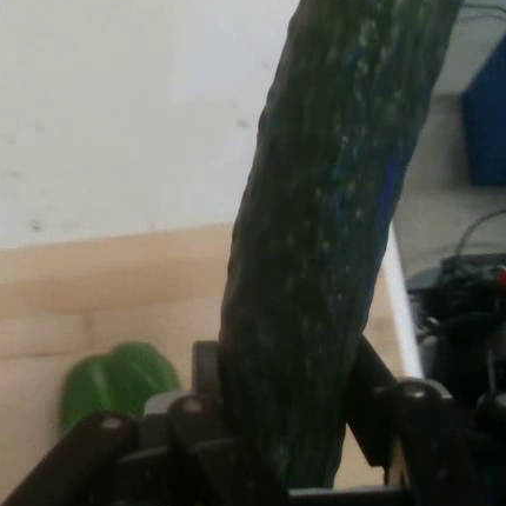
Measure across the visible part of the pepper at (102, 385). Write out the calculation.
True size ≈ 6.3 cm
Opposite edges: (60, 394), (176, 371)
Size in the image = √((176 − 60)² + (394 − 371)²) = 118 px
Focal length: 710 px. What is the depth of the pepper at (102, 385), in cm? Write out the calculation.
Distance from the camera = focal length × true size / size in the image = 710 × 6.3 / 118 = 37.9 cm
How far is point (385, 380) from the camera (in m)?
0.15
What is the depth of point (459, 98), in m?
1.09
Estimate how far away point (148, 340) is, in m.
0.43
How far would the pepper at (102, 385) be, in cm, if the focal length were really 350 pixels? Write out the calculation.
Distance from the camera = focal length × true size / size in the image = 350 × 6.3 / 118 = 18.7 cm
